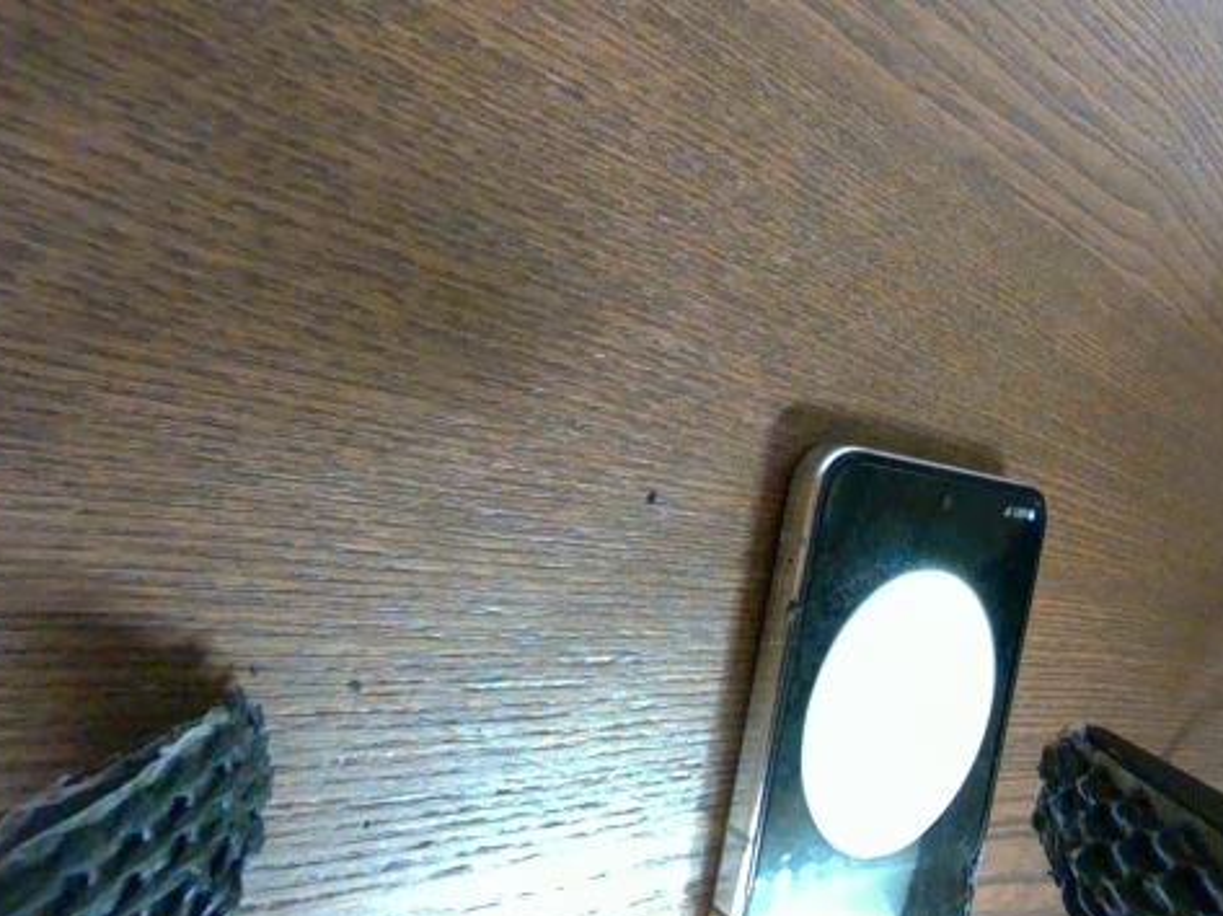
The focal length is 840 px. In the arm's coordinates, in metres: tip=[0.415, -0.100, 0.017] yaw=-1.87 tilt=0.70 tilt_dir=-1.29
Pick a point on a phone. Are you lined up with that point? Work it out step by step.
Phone: pixel (901, 679)
Spot straight below the gripper: (535, 684)
Gap right in the image: about 0.072 m
Gap up in the image: about -0.011 m
Image right, in the arm's axes = (cos(yaw), sin(yaw)) = (cos(-1.87), sin(-1.87)) = (-0.295, -0.956)
Image up, in the arm's axes = (-sin(yaw), cos(yaw)) = (0.956, -0.295)
Move = gap right * image right + gap up * image up = 0.072 * (-0.295, -0.956) + (-0.011) * (0.956, -0.295) = (-0.032, -0.066) m
Goal = tip + move = (0.415, -0.100) + (-0.032, -0.066) = (0.383, -0.166) m
Length of the move = sqrt((-0.032)^2 + (-0.066)^2) = 0.073 m
Lined up (within 0.02 m)? 0.073 >= 0.02, so no
